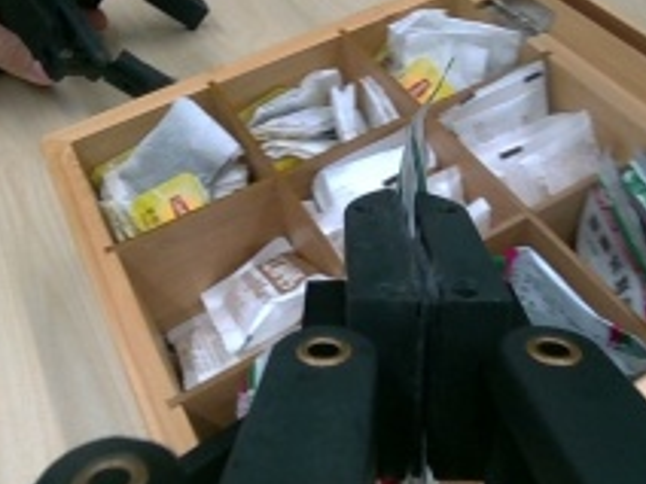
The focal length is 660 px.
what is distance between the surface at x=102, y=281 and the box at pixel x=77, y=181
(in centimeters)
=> Approximately 5.5 centimetres.
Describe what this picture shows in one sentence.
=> A black gripper is held over a wooden box whose compartments hold tea bags and small packets, on a pale wood-look surface.
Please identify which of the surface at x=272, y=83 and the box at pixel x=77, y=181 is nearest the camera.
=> The box at pixel x=77, y=181.
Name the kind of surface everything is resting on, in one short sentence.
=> It is a light, wood-grained surface.
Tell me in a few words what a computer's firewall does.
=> Filters network traffic
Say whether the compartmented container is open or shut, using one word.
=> Open
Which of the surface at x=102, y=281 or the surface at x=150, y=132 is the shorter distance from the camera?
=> The surface at x=102, y=281.
